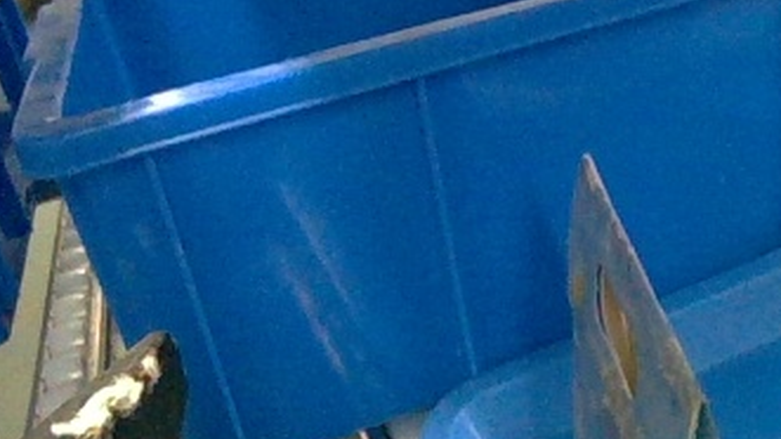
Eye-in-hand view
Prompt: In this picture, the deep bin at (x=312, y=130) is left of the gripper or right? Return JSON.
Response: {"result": "left"}

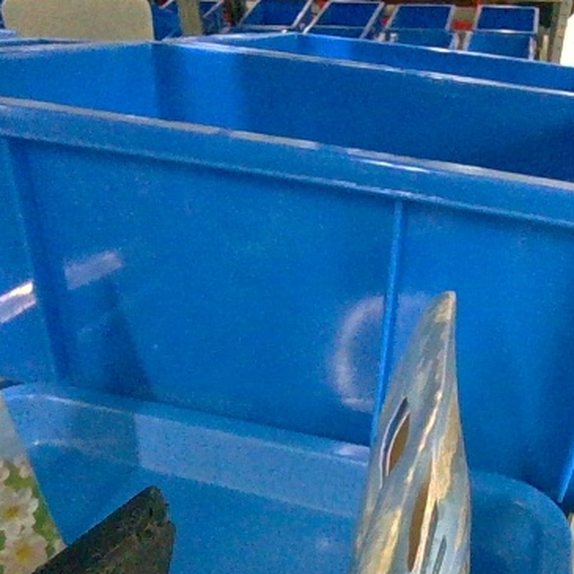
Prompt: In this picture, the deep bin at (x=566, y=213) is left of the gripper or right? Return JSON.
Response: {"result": "right"}

